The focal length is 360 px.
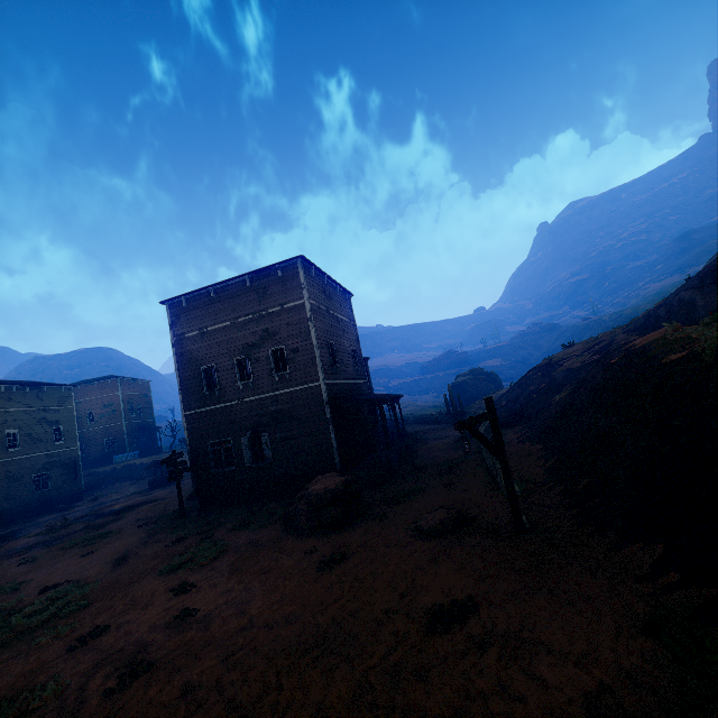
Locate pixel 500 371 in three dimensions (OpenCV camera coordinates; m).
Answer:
(30.61, 2.78, 77.44)

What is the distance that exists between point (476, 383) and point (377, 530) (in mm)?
47577

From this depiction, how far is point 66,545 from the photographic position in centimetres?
1675

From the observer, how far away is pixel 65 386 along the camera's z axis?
35125 millimetres

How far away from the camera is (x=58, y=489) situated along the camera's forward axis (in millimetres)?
32312

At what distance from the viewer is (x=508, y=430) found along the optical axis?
2072 centimetres

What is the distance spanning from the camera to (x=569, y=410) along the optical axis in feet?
46.9

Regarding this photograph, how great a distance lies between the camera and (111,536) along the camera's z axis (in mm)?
16938

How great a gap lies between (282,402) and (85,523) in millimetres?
15548

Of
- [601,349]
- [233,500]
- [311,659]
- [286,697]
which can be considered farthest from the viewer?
[601,349]

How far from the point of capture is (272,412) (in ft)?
56.7

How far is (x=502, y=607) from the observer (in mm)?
5641

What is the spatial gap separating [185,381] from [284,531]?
34.2 ft

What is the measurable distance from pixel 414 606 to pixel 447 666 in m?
1.52

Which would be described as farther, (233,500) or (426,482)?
(233,500)

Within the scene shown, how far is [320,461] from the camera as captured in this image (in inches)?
648

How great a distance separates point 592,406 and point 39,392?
4200cm

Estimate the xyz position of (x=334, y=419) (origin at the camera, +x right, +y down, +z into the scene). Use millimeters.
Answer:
(-1138, 2832, 16938)

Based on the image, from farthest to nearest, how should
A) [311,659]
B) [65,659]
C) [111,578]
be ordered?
[111,578] > [65,659] > [311,659]

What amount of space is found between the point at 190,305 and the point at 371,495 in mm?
13357

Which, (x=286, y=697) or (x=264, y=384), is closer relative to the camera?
(x=286, y=697)

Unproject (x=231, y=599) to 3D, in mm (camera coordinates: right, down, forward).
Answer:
(-2874, 5431, 8102)

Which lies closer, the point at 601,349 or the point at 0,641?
the point at 0,641
